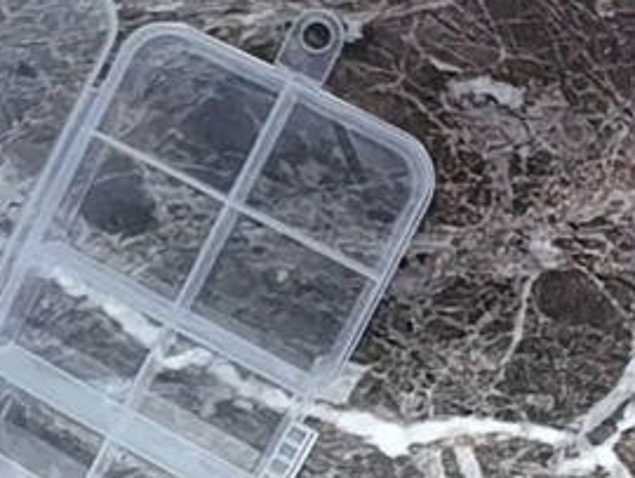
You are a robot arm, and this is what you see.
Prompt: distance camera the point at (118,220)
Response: 16.6 centimetres

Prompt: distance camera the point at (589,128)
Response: 16.4 centimetres

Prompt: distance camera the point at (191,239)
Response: 16.6 centimetres

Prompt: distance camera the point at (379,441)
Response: 16.6 centimetres

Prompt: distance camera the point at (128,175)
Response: 16.5 centimetres

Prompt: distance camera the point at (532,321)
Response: 16.5 centimetres

